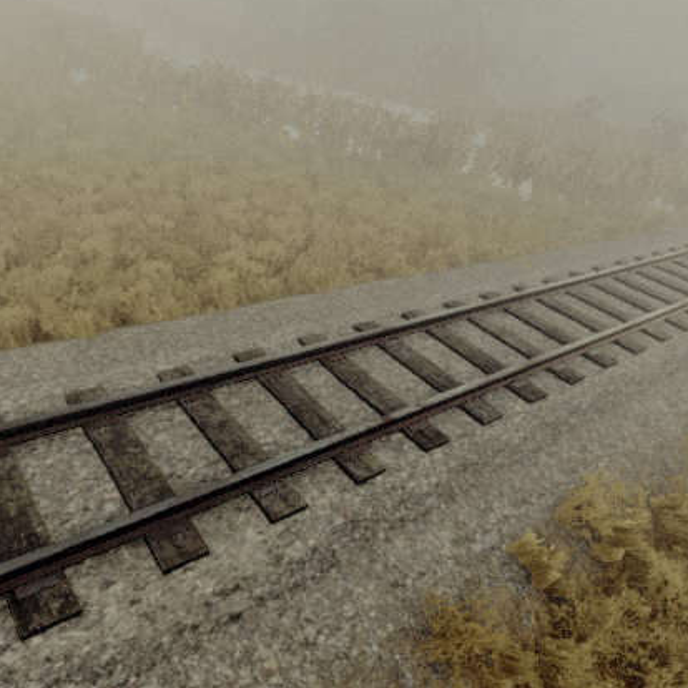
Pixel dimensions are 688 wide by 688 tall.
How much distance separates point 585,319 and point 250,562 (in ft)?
26.0

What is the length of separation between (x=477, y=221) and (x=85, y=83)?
54.1 ft

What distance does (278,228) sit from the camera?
11.4 m

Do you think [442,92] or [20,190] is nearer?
[20,190]

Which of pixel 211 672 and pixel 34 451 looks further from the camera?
pixel 34 451

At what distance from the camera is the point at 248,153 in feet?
55.1

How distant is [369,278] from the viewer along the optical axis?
34.8ft

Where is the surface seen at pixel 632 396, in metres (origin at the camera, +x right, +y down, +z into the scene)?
(4.30, 0.82, 8.30)

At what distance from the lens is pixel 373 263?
1155 centimetres

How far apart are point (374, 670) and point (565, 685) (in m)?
1.67

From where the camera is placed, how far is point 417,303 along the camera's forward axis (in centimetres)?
933

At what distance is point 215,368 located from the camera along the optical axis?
6.50m

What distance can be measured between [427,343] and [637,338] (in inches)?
168

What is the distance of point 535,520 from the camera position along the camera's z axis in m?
5.63

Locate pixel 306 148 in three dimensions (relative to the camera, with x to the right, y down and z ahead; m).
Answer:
(-1.33, -6.45, 18.34)

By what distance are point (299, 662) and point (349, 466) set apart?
2.02m

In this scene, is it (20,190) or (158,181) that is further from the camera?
(158,181)

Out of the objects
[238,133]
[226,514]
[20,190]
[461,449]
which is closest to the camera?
[226,514]

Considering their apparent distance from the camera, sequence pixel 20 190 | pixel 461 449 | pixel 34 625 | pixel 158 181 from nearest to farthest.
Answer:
pixel 34 625 < pixel 461 449 < pixel 20 190 < pixel 158 181

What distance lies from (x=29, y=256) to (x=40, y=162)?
4326 mm

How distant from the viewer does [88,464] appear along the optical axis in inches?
188

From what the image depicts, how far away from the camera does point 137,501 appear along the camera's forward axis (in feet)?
14.7
